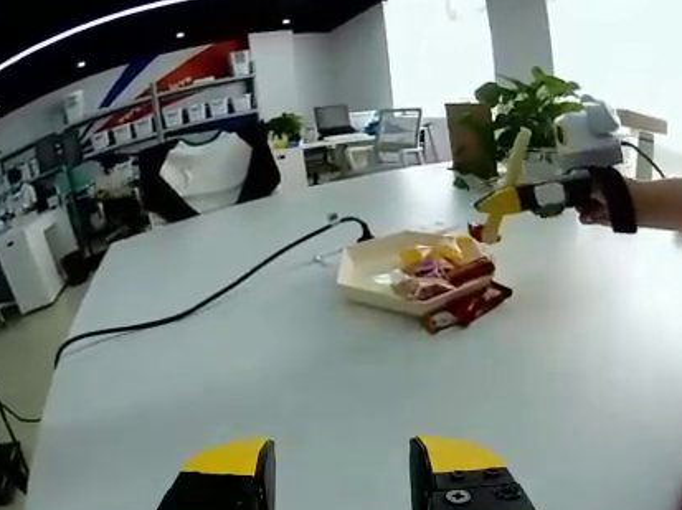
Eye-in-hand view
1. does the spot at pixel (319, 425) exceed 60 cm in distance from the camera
no
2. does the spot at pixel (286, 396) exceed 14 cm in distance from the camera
yes
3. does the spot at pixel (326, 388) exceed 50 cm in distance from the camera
no
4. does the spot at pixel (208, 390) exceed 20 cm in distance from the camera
yes
